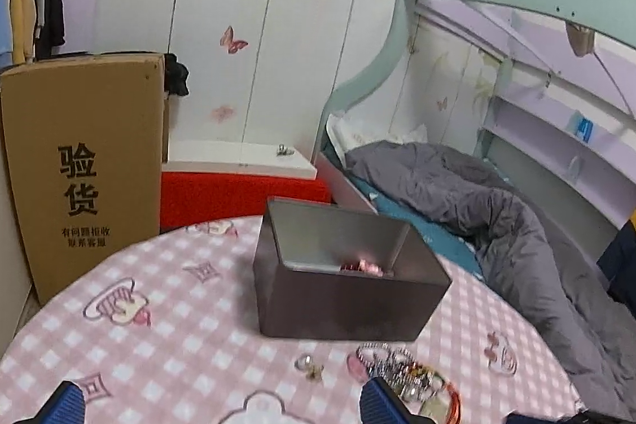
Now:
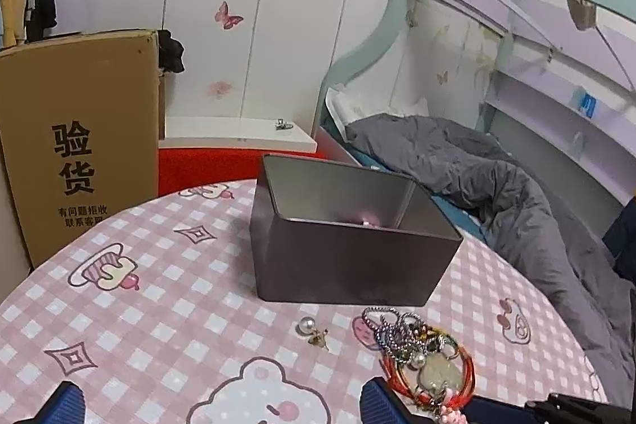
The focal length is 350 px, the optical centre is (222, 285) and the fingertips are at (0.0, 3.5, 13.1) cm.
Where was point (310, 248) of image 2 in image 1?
[309, 293]
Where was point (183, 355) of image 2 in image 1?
[192, 388]
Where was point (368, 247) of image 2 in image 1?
[364, 292]
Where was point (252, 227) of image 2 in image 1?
[256, 265]
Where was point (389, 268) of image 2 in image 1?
[382, 309]
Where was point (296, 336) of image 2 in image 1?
[295, 371]
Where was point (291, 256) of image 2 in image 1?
[292, 299]
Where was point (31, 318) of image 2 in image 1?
[49, 348]
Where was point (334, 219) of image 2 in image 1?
[332, 261]
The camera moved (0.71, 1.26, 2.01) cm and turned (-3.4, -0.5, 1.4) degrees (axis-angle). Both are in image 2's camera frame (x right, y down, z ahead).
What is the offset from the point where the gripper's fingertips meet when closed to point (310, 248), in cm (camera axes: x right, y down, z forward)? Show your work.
Match in image 1: (309, 293)
Lens distortion: small
With the camera's turn undone = (309, 293) rotated by (3.4, 0.5, -1.4) degrees = (312, 270)
Shift in y = 270 - 248 = 22 px
Pixels from centre = 270 - 285 = -15 px
Depth = (focal length * move down - pixels from centre * move ahead) / shift = (350 * 1.26 - (-15) * 2.01) / 22 = (441 - (-30.15)) / 22 = 471.15 / 22 = 21.4 cm
Right of the camera = (x - centre x) * depth / focal length = (310 - 222) * 21.4 / 350 = 5.4 cm
Down from the camera = (y - centre y) * depth / focal length = (248 - 285) * 21.4 / 350 = -2.3 cm
From the fingertips = (right, down, depth) - fingertips = (5.4, -2.3, 21.4) - (0.0, 3.5, 13.1) = (5.4, -5.8, 8.3) cm
Would closing now pinch that exact spot? no
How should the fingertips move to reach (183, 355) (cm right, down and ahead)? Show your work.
Match in image 1: (192, 388)
Lens distortion: small
With the camera's turn undone = (192, 388) rotated by (3.4, 0.5, -1.4) degrees = (198, 366)
Shift in x = 198 - 183 = 15 px
Pixels from centre = 198 - 222 = -24 px
Depth = (focal length * move right - pixels from centre * move ahead) / shift = (350 * 0.71 - (-24) * 2.01) / 15 = (248.5 - (-48.24)) / 15 = 296.74 / 15 = 19.8 cm
Right of the camera = (x - centre x) * depth / focal length = (183 - 222) * 19.8 / 350 = -2.2 cm
Down from the camera = (y - centre y) * depth / focal length = (355 - 285) * 19.8 / 350 = 4.0 cm
From the fingertips = (right, down, depth) - fingertips = (-2.2, 4.0, 19.8) - (0.0, 3.5, 13.1) = (-2.2, 0.5, 6.7) cm
Would closing now pinch that exact spot? no
